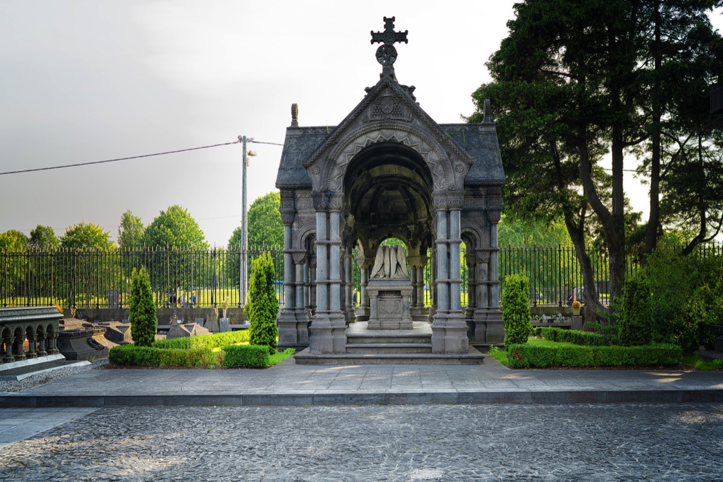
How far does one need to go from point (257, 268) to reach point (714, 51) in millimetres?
18062

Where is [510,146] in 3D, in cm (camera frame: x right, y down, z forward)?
(625, -395, 2420)

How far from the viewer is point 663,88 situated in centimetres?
2095

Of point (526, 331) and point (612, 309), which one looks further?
point (612, 309)

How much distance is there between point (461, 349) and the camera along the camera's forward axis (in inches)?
603

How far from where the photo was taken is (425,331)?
17.5 metres

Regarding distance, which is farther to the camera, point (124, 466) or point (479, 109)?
point (479, 109)

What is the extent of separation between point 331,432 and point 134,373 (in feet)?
23.4

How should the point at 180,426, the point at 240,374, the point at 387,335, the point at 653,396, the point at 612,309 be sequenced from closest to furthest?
the point at 180,426 → the point at 653,396 → the point at 240,374 → the point at 387,335 → the point at 612,309

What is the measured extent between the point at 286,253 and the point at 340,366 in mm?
5128

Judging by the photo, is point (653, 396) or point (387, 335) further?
point (387, 335)

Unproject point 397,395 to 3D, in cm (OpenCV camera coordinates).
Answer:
(67, 286, 1069)

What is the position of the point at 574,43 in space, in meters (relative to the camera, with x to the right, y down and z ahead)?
(8.55, -7.95, 23.17)

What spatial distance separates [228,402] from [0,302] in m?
23.3

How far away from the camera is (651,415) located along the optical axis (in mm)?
9414

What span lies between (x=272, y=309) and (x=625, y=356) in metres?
9.04

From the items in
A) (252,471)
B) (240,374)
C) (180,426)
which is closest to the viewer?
(252,471)

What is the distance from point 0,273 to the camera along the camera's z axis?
97.8 ft

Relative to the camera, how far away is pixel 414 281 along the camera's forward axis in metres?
25.3

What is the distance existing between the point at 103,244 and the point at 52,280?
29498 mm

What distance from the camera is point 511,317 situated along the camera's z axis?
50.4ft

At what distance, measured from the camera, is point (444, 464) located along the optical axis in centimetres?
680

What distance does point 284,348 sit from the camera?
59.9 ft
